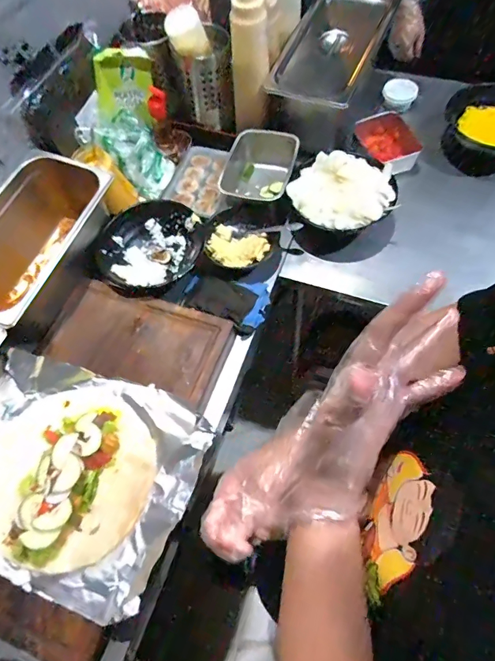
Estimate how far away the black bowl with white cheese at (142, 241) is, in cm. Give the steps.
Edges: (93, 247), (202, 247)
Physical span ≈ 20.7 cm
Span in pixels = 202 − 93 = 109 px
Focal length ≈ 400 px
Depth = focal length × physical span / span in pixels = 400 × 20.7 / 109 = 76.0 cm
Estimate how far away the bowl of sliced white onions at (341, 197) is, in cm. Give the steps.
Edges: (285, 197), (397, 197)
Physical span ≈ 21.2 cm
Span in pixels = 397 − 285 = 112 px
Depth = focal length × physical span / span in pixels = 400 × 21.2 / 112 = 75.7 cm
